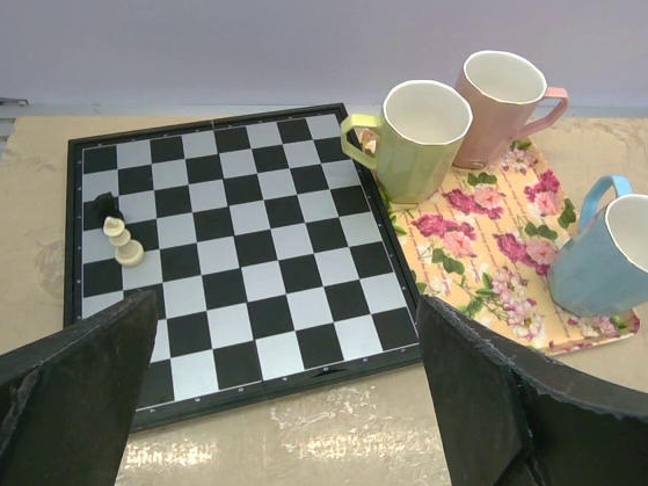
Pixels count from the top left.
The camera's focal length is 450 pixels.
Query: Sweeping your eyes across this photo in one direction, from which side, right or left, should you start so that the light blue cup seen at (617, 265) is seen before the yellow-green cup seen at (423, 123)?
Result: Right.
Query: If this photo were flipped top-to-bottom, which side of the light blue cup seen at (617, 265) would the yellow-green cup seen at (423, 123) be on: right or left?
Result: Left.
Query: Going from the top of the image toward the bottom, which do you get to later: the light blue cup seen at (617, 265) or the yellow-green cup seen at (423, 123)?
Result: The light blue cup.
